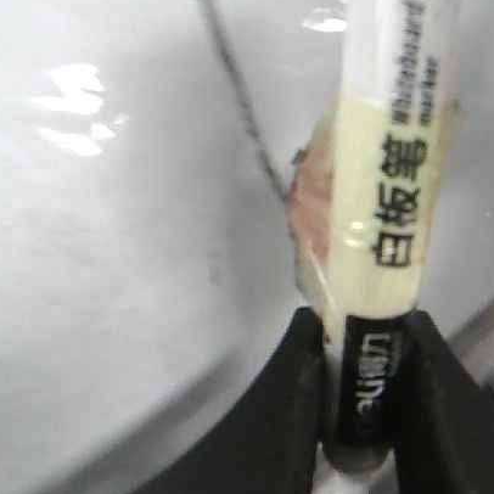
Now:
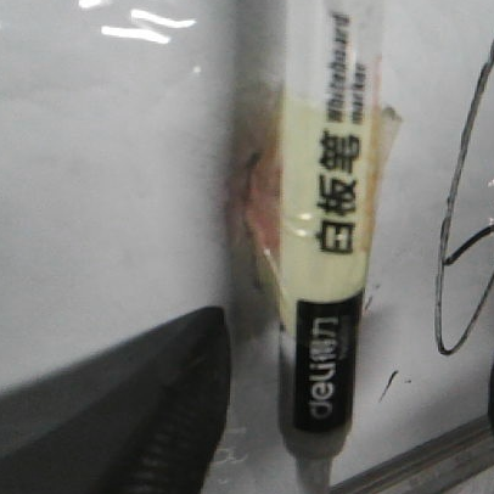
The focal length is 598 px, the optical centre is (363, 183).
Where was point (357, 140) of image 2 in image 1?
moved
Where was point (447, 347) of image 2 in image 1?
hidden
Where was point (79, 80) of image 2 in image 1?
out of view
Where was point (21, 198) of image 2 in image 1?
out of view
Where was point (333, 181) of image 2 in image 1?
moved
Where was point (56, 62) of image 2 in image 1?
out of view
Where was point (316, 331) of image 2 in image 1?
moved
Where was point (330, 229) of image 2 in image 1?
moved
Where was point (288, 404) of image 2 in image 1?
moved
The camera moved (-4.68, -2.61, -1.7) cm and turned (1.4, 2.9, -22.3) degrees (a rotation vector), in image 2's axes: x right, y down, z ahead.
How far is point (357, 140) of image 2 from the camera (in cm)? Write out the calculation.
Same point in image 1: it moved, so can't triangulate
Estimated depth ~ 10.3 cm
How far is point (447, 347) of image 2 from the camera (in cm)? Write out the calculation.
Same point in image 1: hidden, so can't triangulate
Estimated depth ~ 19.0 cm
